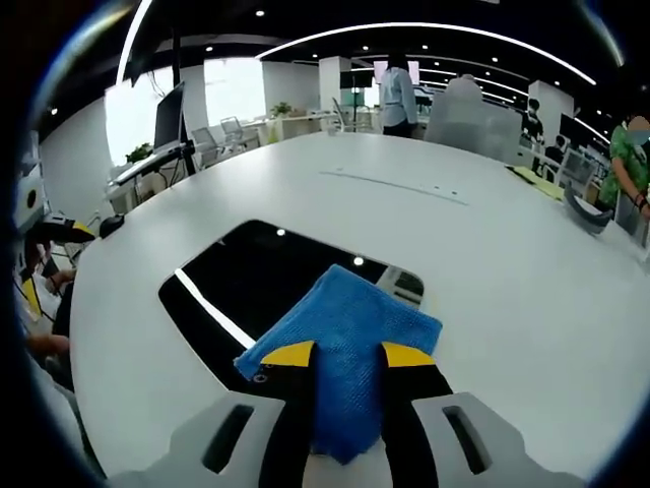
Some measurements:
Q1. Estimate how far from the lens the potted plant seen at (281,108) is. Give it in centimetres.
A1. 388.1

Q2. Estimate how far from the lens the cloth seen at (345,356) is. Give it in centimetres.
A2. 10.7

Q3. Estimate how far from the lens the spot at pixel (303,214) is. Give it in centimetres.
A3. 29.2

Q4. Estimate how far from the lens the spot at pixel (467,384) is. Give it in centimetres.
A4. 10.4

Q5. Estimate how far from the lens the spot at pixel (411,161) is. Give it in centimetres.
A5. 51.3

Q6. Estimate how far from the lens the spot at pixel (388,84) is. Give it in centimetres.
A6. 183.9

